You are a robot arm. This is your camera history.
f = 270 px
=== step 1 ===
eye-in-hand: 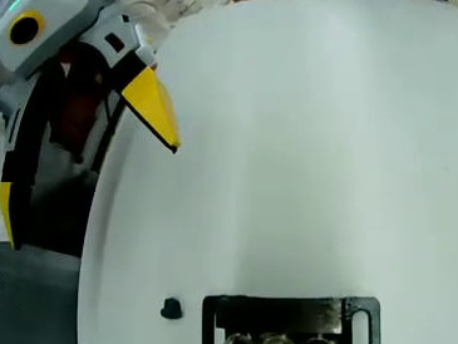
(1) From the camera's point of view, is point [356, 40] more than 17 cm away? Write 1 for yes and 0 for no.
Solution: 1
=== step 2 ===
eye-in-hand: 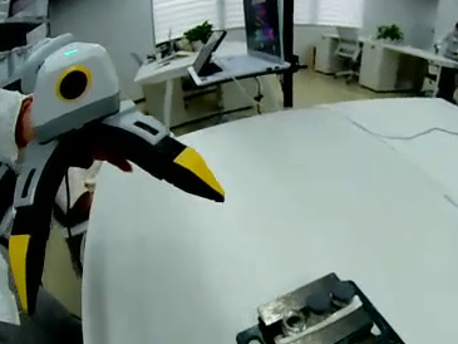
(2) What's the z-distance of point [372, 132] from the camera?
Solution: 54.1 cm.
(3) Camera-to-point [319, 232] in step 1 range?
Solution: 19.3 cm.
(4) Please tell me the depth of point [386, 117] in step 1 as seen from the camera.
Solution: 22.3 cm.
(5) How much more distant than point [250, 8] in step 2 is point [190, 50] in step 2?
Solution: 202.5 cm.
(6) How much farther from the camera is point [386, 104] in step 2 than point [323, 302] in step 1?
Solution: 57.6 cm.
